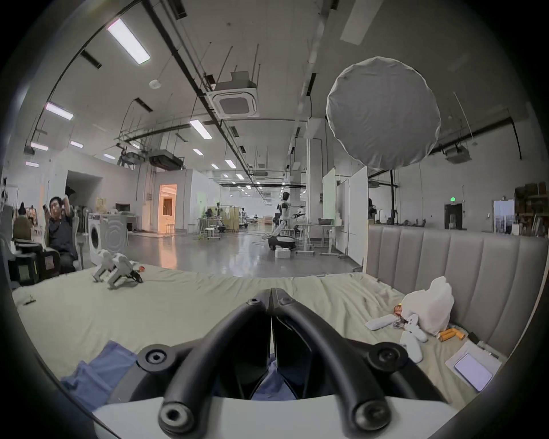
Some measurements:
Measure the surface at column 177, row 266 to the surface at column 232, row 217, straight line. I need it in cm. 468.5cm
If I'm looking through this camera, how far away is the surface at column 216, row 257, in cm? 334.4cm
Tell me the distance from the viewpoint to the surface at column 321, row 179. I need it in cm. 585.3cm
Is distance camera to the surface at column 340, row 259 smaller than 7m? Yes
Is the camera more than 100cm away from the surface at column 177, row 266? Yes
